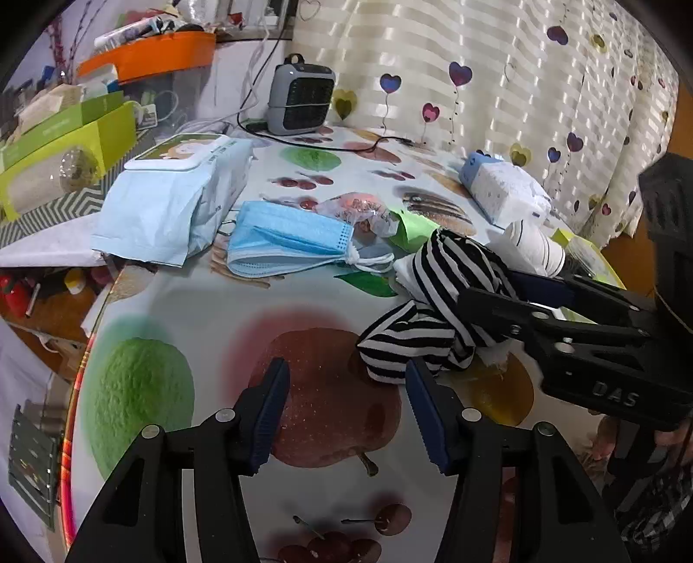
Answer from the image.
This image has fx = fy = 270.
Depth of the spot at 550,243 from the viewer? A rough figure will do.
23 cm.
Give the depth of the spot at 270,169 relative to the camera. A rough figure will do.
28 cm.
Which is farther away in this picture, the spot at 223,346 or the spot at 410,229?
The spot at 410,229.
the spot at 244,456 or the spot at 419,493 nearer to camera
The spot at 244,456.
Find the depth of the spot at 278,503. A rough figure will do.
9 cm.
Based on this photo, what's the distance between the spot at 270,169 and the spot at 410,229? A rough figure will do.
19 cm.
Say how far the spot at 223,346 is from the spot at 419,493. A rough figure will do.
13 cm.
